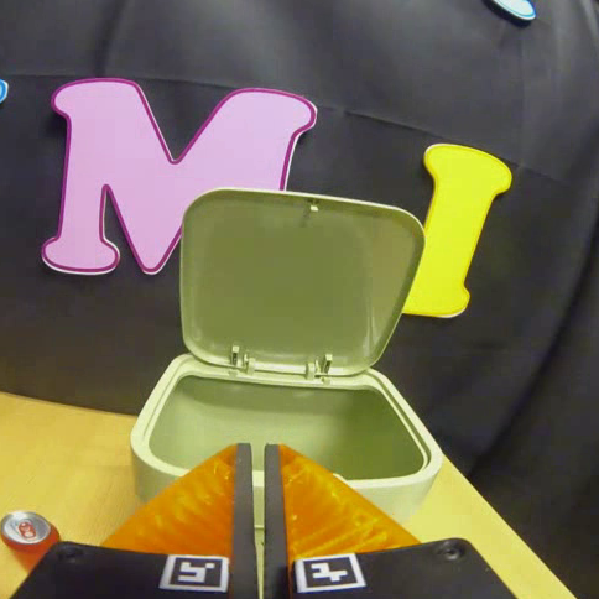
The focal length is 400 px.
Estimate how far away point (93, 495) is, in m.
0.454
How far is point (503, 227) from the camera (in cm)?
51.9
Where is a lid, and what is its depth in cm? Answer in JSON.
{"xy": [300, 259], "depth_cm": 30.2}
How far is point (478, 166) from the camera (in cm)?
47.7
